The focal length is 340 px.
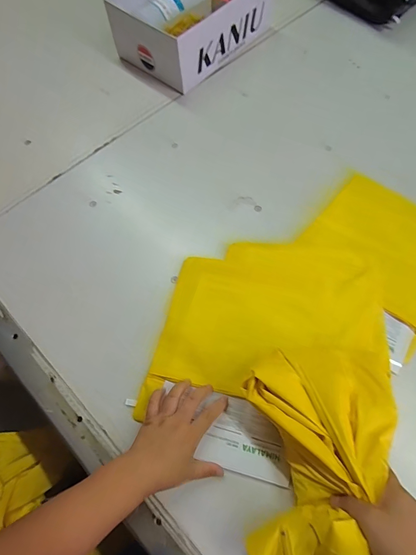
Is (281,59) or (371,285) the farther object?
(281,59)

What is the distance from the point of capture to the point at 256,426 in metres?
0.474

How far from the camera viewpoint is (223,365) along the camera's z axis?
0.516 meters

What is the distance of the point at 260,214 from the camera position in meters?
0.660

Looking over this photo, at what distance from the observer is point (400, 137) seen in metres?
0.735

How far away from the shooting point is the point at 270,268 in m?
0.587

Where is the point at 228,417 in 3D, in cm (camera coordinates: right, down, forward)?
(3.0, 20.6, 47.9)

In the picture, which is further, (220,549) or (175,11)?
(175,11)

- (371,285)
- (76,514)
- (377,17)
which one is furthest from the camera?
(377,17)

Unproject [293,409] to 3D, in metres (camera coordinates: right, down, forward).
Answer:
(0.107, 0.164, 0.405)

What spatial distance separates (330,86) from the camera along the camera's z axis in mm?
812

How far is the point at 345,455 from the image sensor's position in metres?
0.364

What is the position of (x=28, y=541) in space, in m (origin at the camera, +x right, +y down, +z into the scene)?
(-0.163, 0.241, 0.301)

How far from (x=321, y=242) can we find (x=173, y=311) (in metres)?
0.291

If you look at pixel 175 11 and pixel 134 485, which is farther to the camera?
pixel 175 11

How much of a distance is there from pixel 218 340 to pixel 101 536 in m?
0.286

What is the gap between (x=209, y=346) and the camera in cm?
53.1

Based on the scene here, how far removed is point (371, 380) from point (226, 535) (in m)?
0.280

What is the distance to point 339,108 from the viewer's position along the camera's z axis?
2.577 ft

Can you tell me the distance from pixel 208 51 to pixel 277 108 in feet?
0.704

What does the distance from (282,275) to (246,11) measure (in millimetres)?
701

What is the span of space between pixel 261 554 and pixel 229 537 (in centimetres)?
8.9

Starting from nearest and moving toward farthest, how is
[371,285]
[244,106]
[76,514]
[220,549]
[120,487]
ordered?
[76,514]
[120,487]
[220,549]
[371,285]
[244,106]
